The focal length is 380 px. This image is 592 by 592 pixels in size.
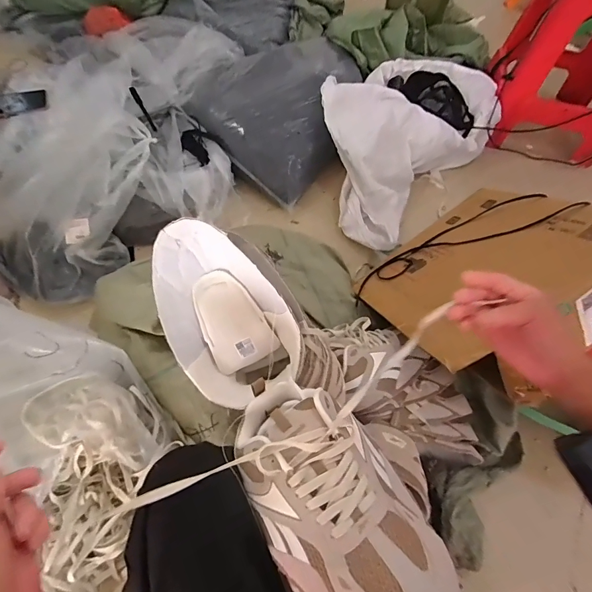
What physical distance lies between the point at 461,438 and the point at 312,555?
0.423 metres

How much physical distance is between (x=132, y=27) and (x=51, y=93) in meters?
0.422

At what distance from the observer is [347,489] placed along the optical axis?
345mm

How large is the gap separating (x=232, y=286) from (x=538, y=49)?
4.356 feet

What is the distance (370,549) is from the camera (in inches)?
12.26

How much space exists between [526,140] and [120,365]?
150.7 centimetres

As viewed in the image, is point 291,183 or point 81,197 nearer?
point 81,197

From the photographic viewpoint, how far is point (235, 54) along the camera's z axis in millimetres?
1263

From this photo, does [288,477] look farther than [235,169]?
No

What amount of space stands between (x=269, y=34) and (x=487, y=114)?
2.688ft

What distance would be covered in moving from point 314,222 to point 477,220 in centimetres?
43.3

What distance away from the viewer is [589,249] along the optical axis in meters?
0.589

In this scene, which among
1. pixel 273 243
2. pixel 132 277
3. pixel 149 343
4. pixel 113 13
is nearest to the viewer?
pixel 149 343

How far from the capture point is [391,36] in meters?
1.420

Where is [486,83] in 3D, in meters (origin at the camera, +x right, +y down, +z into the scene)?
(0.618, -0.691, 1.225)

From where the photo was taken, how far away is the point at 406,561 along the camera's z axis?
0.985ft

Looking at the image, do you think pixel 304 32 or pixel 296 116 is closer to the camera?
pixel 296 116

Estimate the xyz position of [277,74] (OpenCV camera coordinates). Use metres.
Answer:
(-0.060, -0.706, 1.201)

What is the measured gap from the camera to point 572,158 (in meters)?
1.328

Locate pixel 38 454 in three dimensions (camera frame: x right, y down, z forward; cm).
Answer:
(-38.8, 23.9, 56.9)

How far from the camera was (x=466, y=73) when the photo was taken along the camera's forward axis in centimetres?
124.4

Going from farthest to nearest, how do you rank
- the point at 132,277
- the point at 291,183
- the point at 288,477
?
1. the point at 291,183
2. the point at 132,277
3. the point at 288,477

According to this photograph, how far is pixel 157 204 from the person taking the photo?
3.125 feet
